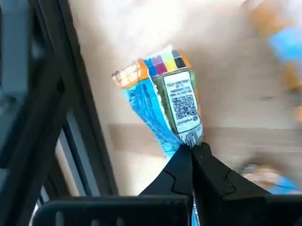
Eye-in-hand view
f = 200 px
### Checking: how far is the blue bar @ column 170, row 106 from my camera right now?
9.4 cm

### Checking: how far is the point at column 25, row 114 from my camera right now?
11.3 cm

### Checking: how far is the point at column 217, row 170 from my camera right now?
7.1 cm

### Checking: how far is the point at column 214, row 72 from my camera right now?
11.1 cm

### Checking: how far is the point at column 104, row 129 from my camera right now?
15.9 cm

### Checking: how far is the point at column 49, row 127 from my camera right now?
12.1 cm

